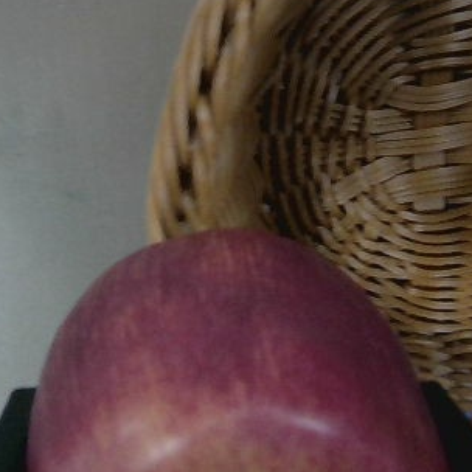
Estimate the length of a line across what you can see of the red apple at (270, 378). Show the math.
Physical span ≈ 6.3 cm
Endpoints: (42, 378), (415, 378)
Span in pixels = 415 − 42 = 373 px
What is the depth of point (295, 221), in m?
0.255
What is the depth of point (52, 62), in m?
0.247
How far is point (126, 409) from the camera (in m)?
0.106
